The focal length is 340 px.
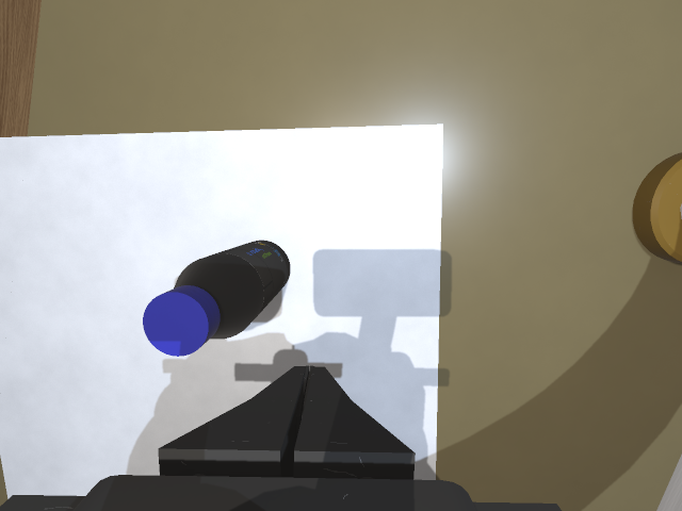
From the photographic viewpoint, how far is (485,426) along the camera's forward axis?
0.305m

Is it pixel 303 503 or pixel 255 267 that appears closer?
pixel 303 503

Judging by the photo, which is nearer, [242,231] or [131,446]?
[242,231]

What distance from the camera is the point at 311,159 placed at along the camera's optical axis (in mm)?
278

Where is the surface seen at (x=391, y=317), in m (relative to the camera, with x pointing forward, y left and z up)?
(0.294, -0.044, -0.054)

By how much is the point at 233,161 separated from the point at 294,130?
0.057 metres

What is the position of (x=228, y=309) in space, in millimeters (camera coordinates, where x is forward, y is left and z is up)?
(172, 57, -27)

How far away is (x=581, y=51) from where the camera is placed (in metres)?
0.259

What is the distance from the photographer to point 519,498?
31.3 cm

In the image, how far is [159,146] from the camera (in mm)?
282

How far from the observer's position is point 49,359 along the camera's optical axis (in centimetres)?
31.3

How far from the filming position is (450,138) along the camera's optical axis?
0.271 m

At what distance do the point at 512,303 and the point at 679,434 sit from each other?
19.3cm

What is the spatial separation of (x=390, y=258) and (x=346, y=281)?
0.042 meters

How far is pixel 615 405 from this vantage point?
0.297 metres

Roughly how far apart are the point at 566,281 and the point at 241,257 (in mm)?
263

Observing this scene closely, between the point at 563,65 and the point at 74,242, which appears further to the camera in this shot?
the point at 74,242

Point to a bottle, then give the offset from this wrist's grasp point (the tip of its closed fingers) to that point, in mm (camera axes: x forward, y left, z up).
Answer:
(216, 297), offset (34, 49, 28)
